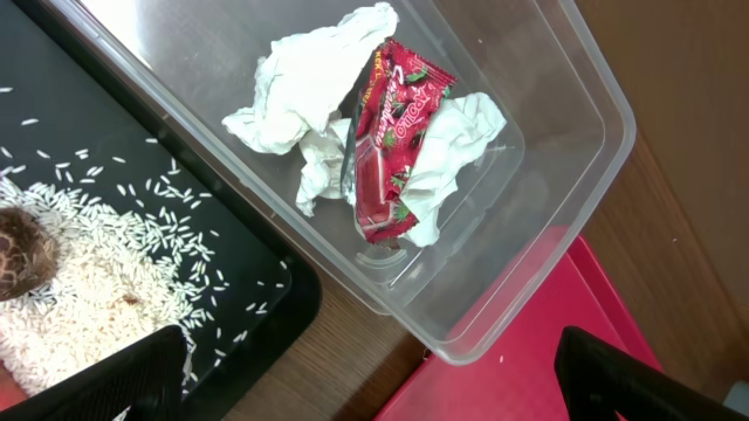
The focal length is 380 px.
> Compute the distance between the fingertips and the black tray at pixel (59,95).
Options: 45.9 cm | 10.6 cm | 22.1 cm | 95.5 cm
22.1 cm
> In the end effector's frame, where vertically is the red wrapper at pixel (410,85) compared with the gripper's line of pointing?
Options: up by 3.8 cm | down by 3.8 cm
up by 3.8 cm
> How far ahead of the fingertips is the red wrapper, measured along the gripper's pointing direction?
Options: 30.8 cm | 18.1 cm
18.1 cm
